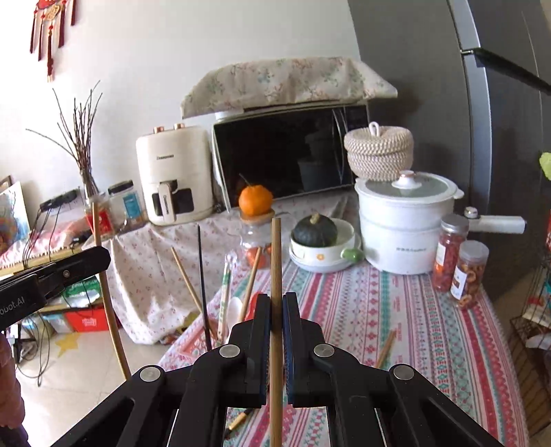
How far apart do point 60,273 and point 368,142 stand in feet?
1.830

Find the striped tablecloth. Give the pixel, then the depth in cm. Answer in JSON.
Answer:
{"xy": [430, 330], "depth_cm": 35.8}

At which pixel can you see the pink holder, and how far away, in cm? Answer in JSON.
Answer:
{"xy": [196, 344], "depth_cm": 31.7}

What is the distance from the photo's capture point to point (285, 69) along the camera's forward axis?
1.894ft

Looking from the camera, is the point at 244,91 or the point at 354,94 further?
the point at 354,94

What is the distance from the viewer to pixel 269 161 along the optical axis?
0.693 m

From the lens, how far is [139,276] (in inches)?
29.64

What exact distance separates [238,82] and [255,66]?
6.6 cm

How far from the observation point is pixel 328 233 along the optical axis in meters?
0.564

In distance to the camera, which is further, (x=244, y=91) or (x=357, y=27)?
(x=357, y=27)

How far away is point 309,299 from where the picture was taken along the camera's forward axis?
0.503 m

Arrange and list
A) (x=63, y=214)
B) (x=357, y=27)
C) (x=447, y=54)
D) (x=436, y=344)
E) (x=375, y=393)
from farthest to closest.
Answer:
(x=63, y=214) > (x=357, y=27) > (x=447, y=54) > (x=436, y=344) > (x=375, y=393)

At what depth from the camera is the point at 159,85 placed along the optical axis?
809mm

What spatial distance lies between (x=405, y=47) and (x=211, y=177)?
0.794 m

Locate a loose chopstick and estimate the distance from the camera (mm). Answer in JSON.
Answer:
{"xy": [385, 347], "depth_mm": 354}

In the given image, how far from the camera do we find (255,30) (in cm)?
79.3

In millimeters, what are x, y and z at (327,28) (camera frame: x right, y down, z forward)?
(220, -874, 823)

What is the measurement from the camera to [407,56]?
1.995 feet

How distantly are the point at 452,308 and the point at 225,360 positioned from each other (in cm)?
48.3

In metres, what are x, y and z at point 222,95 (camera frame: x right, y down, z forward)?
(-0.136, -0.340, 0.563)
